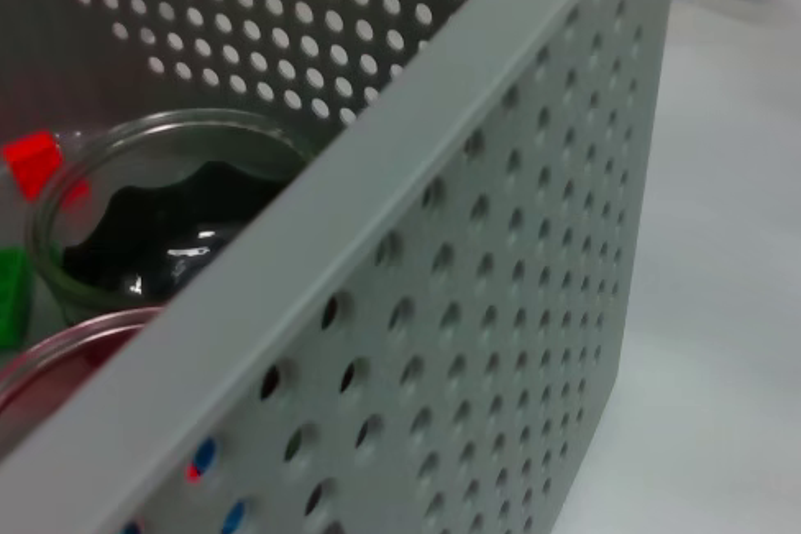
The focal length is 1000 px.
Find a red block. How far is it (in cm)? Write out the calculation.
Location: (35, 156)
Edges: (13, 175), (60, 151)
Size in the image = sqrt((60 - 13)**2 + (175 - 151)**2) = 53 px
Physical size ~ 1.7 cm
Distance = focal length * physical size / size in the image = 1000 * 1.7 / 53 = 32.1 cm
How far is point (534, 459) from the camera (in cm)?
19.2
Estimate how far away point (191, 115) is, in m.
0.275
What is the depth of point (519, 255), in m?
0.147
